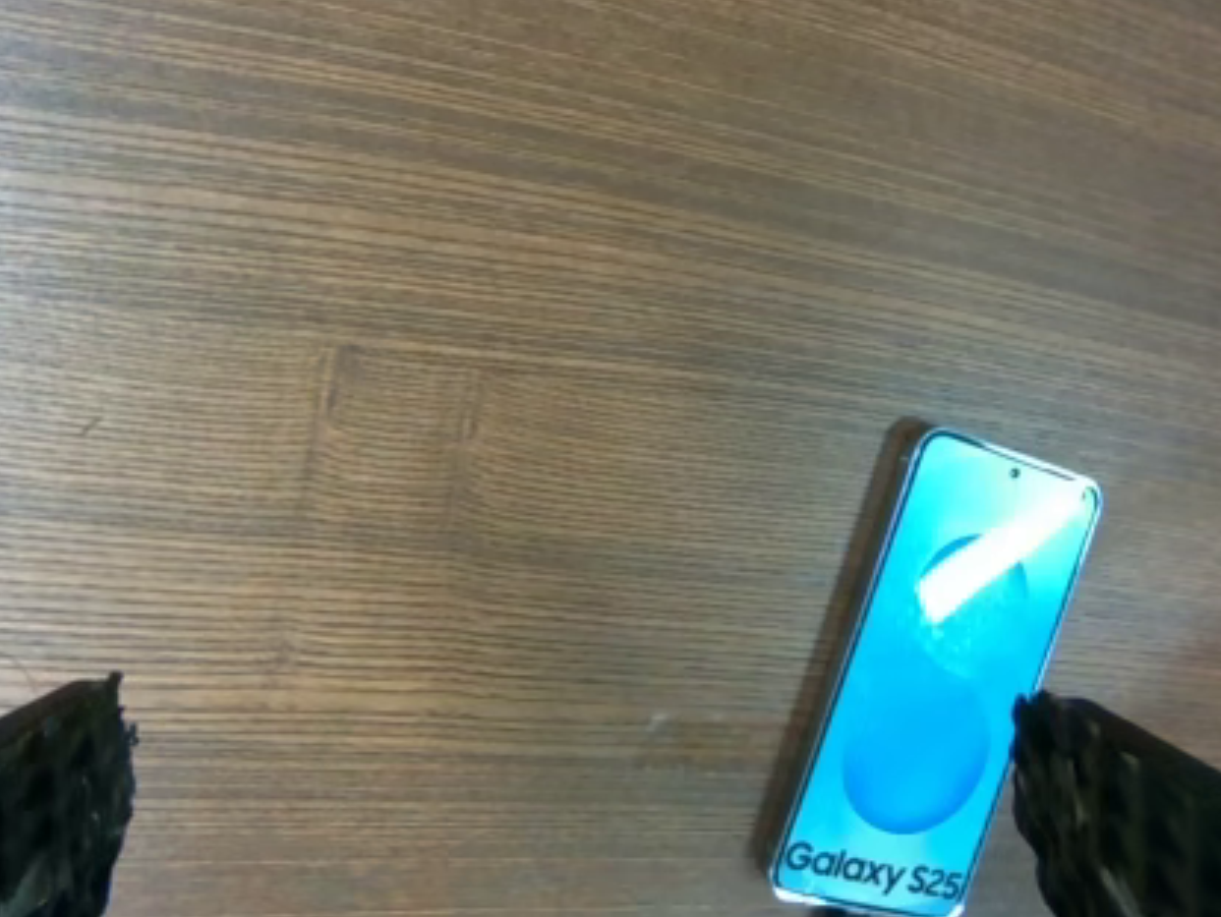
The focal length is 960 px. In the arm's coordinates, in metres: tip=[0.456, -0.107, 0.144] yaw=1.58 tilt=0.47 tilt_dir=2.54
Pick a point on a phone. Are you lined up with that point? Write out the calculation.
Phone: pixel (980, 555)
Spot straight below the gripper: (416, 485)
Error right in the image ~ 0.167 m
Error up in the image ~ -0.027 m
Image right, in the arm's axes = (cos(yaw), sin(yaw)) = (cos(1.58), sin(1.58)) = (-0.009, 1.000)
Image up, in the arm's axes = (-sin(yaw), cos(yaw)) = (-1.000, -0.009)
Move = error right * image right + error up * image up = 0.167 * (-0.009, 1.000) + (-0.027) * (-1.000, -0.009) = (0.025, 0.167) m
Target = tip + move = (0.456, -0.107) + (0.025, 0.167) = (0.481, 0.060) m
Distance to move = sqrt(0.025**2 + 0.167**2) = 0.169 m
Lined up (within 0.02 m)? 0.169 >= 0.02, so no
